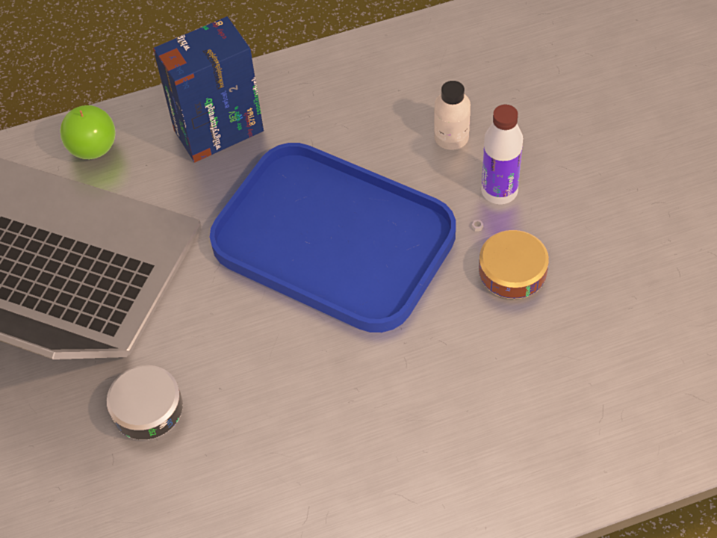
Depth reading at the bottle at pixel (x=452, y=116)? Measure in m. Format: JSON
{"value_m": 1.66}
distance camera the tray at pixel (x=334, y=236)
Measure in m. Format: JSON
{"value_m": 1.64}
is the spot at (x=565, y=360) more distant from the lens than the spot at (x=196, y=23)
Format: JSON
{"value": false}
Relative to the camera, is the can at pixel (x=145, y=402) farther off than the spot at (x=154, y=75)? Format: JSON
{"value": false}
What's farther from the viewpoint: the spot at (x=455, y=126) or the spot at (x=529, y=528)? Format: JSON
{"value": "spot at (x=455, y=126)"}
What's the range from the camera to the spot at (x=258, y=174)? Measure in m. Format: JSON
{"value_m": 1.69}
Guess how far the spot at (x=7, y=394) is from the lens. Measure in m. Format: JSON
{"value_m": 1.54}
